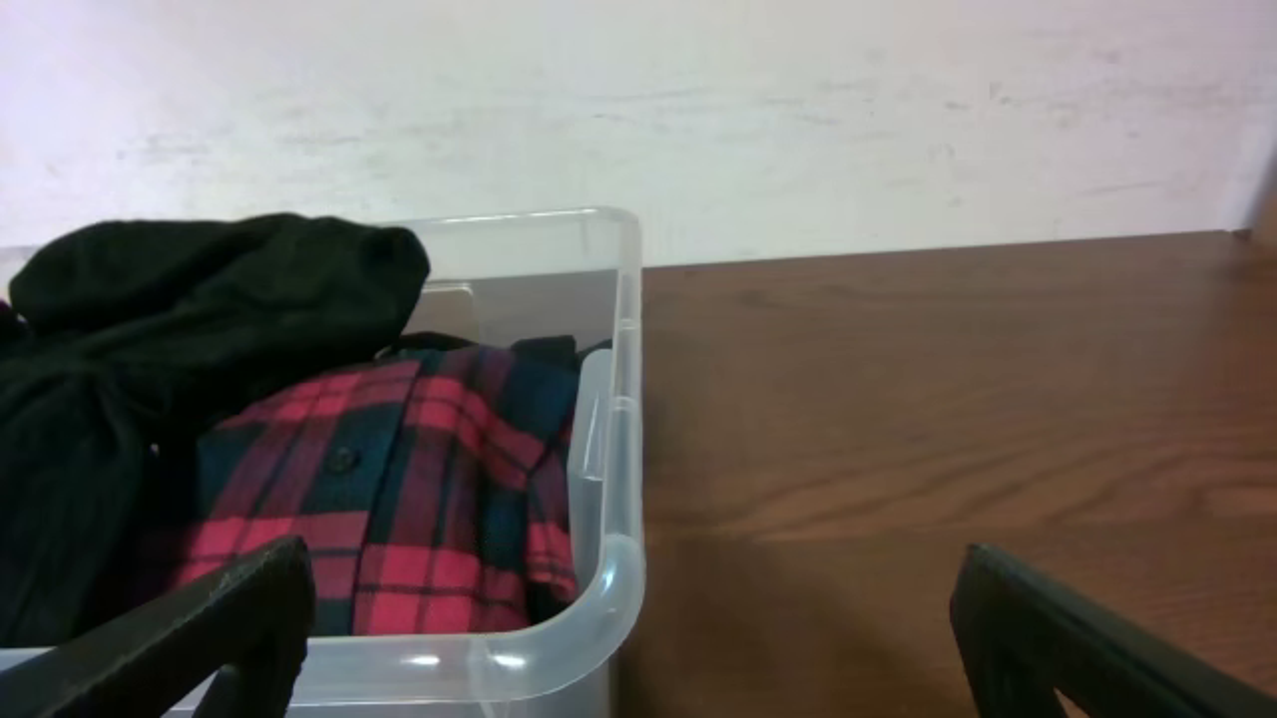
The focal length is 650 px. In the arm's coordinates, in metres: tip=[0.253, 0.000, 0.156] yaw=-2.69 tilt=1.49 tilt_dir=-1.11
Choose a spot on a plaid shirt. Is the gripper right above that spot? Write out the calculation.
Plaid shirt: pixel (400, 497)
Spot straight below the gripper: below the picture
Error right in the picture ≈ -0.083 m
Error up in the picture ≈ 0.096 m
Picture right, in the arm's axes = (cos(yaw), sin(yaw)) = (cos(-2.69), sin(-2.69)) = (-0.900, -0.436)
Picture up, in the arm's axes = (-sin(yaw), cos(yaw)) = (0.436, -0.900)
Move = error right × picture right + error up × picture up = -0.083 × (-0.900, -0.436) + 0.096 × (0.436, -0.900) = (0.117, -0.050) m
Goal = tip + move = (0.253, 0.000) + (0.117, -0.050) = (0.370, -0.050) m
Length of the move = √(0.117² + (-0.050)²) = 0.127 m
Lined up (within 0.02 m)? 0.127 ≥ 0.02, so no
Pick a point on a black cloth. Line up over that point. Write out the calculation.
Black cloth: pixel (220, 280)
Spot straight below the gripper: below the picture
Error right in the picture ≈ -0.203 m
Error up in the picture ≈ 0.222 m
Picture right, in the arm's axes = (cos(yaw), sin(yaw)) = (cos(-2.69), sin(-2.69)) = (-0.900, -0.436)
Picture up, in the arm's axes = (-sin(yaw), cos(yaw)) = (0.436, -0.900)
Move = error right × picture right + error up × picture up = -0.203 × (-0.900, -0.436) + 0.222 × (0.436, -0.900) = (0.279, -0.111) m
Goal = tip + move = (0.253, 0.000) + (0.279, -0.111) = (0.532, -0.111) m
Length of the move = √(0.279² + (-0.111)²) = 0.300 m
Lined up already (within 0.02 m)? 0.300 ≥ 0.02, so no
